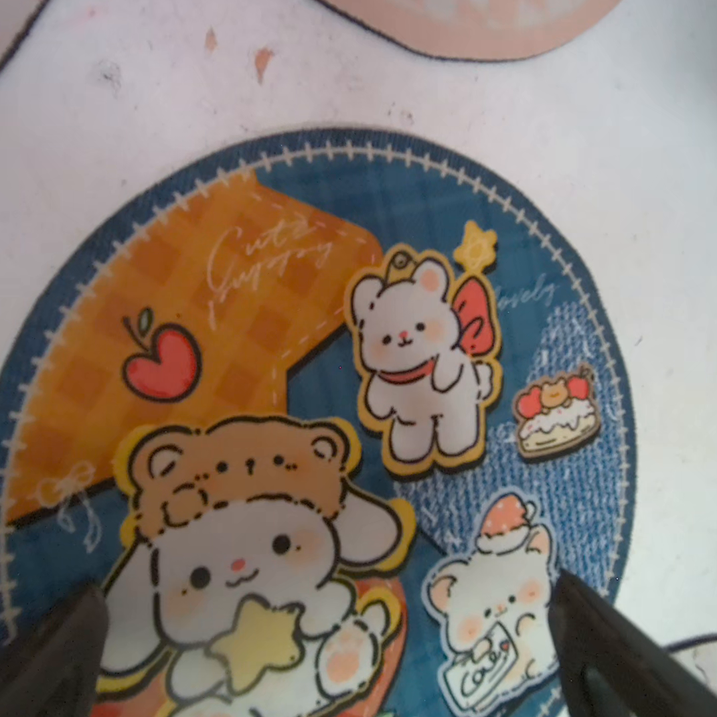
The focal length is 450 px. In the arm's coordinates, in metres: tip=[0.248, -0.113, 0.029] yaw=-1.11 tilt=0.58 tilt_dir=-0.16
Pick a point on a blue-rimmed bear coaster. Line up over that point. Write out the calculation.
Blue-rimmed bear coaster: pixel (308, 432)
Where the gripper would land: (296, 565)
Error right in the image: about 0.003 m
Error up in the image: about 0.031 m
Image right, in the arm's axes = (cos(yaw), sin(yaw)) = (cos(-1.11), sin(-1.11)) = (0.445, -0.896)
Image up, in the arm's axes = (-sin(yaw), cos(yaw)) = (0.896, 0.445)
Move = error right * image right + error up * image up = 0.003 * (0.445, -0.896) + 0.031 * (0.896, 0.445) = (0.029, 0.011) m
New position = tip + move = (0.248, -0.113) + (0.029, 0.011) = (0.277, -0.102) m
Distance to move = sqrt(0.029^2 + 0.011^2) = 0.031 m
Already lined up (within 0.02 m)? 0.031 >= 0.02, so no
